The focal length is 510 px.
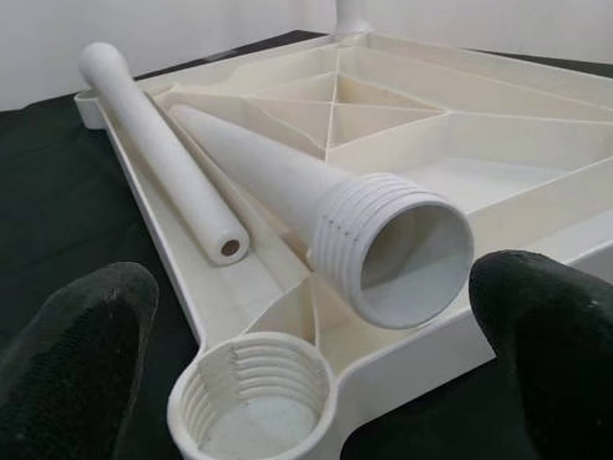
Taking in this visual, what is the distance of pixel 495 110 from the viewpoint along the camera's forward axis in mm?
383

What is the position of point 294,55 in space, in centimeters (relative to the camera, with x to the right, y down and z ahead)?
(-1.3, -18.1, 52.2)

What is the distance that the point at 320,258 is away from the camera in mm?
168

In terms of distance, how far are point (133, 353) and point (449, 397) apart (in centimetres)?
15.1

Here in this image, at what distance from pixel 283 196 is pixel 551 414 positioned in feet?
0.481

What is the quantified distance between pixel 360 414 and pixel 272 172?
11.1cm

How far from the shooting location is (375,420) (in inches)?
7.75

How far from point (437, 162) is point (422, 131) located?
0.025 meters

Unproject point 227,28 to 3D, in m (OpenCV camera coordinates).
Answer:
(-0.118, -0.301, 0.741)

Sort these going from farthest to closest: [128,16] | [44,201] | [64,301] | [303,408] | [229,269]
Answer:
[128,16] → [44,201] → [229,269] → [303,408] → [64,301]

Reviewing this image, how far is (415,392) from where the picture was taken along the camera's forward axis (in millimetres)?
195

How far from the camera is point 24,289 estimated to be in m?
0.298

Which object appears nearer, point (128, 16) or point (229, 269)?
point (229, 269)

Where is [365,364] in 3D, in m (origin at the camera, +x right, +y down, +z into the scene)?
(0.020, 0.046, 0.174)

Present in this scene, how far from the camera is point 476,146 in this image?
1.118 feet

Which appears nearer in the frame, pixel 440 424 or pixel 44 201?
pixel 440 424

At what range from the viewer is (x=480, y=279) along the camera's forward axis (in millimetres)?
100

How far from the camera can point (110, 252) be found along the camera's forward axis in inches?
12.62

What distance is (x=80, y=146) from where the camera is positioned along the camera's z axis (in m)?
0.506

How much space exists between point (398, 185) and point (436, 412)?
9.5 centimetres

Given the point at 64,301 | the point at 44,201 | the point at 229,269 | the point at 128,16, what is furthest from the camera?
the point at 128,16

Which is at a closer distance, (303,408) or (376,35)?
(303,408)

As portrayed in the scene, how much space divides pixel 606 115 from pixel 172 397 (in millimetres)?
297
